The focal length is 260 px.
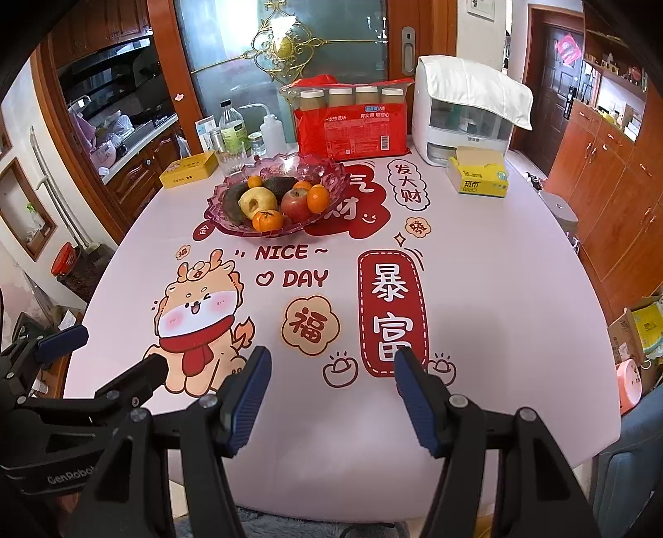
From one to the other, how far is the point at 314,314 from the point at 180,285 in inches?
10.27

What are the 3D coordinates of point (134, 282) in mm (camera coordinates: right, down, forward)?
(-423, -5, 420)

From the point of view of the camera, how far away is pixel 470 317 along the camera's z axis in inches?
13.03

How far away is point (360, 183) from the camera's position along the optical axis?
0.530 meters

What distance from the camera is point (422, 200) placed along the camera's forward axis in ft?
1.601

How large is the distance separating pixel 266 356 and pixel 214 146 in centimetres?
77.7

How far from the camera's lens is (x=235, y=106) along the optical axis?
2.019 ft

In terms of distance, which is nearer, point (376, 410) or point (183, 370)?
point (376, 410)

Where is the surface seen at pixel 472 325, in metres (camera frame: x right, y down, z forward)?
(0.203, 0.059, 0.323)

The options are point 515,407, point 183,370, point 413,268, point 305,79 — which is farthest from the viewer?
point 305,79

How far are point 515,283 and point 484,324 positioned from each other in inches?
4.57

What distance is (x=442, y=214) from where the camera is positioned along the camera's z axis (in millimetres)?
459

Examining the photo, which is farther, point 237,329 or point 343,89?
point 343,89

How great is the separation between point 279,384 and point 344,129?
55.3 cm

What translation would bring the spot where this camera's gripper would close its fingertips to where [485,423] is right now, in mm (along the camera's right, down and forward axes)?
(49, 9, -67)

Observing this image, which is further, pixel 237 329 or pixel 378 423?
pixel 237 329

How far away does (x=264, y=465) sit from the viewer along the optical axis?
0.239 m

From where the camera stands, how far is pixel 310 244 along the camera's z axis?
0.432 metres

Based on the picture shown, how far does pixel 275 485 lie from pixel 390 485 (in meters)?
0.134

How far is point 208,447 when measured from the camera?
0.056 m

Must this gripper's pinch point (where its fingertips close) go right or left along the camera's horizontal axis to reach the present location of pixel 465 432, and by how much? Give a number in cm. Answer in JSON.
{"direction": "right", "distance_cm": 4.0}

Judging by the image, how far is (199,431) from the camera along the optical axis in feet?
0.203

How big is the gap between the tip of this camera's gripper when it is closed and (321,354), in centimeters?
19.9

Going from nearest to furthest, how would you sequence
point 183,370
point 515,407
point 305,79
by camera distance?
point 515,407 → point 183,370 → point 305,79

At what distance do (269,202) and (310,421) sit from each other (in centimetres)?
36.4

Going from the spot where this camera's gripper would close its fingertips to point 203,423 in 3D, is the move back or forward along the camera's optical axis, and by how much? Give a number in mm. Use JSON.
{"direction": "back", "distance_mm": 63}

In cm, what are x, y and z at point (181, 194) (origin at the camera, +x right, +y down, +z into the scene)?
(-43.1, -26.0, 59.7)
